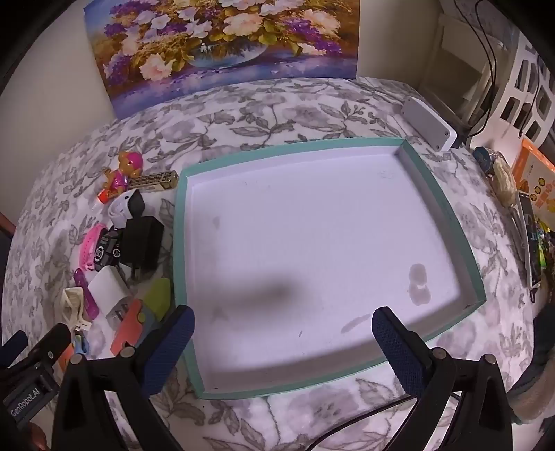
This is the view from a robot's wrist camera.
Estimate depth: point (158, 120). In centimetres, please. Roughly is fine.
It's 32 cm away.
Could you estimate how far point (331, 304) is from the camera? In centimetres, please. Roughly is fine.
Point (331, 304) sits about 18 cm away.
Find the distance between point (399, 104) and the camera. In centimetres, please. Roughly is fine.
Depth: 32 cm.
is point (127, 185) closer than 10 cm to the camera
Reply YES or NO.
NO
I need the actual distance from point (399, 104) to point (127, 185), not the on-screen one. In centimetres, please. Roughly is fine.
approx 51 cm
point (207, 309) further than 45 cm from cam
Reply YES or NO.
NO
